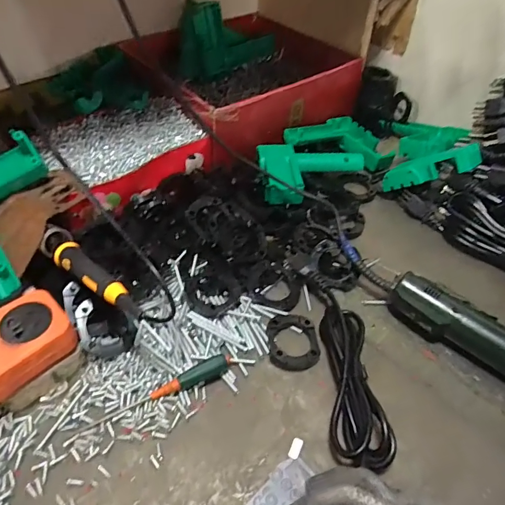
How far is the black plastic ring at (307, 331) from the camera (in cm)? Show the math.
Edges: (293, 314), (293, 371)
Physical size across the line of sight: about 5.7 cm
Size in pixels = 371 - 314 = 57 px
Focal length: about 420 px
Depth = focal length * physical size / size in pixels = 420 * 5.7 / 57 = 42.0 cm
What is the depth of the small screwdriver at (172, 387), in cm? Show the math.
Edges: (79, 430), (230, 362)
Physical size across the line of sight: about 14.8 cm
Size in pixels = sqrt((230 - 79)^2 + (430 - 362)^2) = 166 px
Depth = focal length * physical size / size in pixels = 420 * 14.8 / 166 = 37.4 cm
